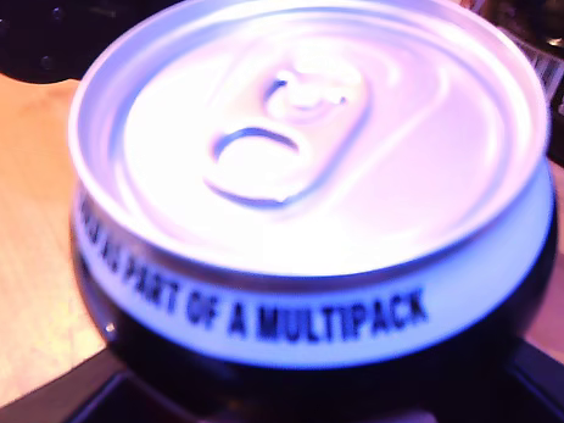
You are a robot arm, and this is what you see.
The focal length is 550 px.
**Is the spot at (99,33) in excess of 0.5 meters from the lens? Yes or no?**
No

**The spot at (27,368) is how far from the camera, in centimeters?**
Approximately 29.6 centimeters.

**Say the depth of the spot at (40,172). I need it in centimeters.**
Somewhere near 41.0 centimeters.

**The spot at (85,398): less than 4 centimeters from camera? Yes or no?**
No

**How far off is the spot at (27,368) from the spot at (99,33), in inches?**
I'd say 6.9 inches.

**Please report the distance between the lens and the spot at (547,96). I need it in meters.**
It's about 0.370 meters away.

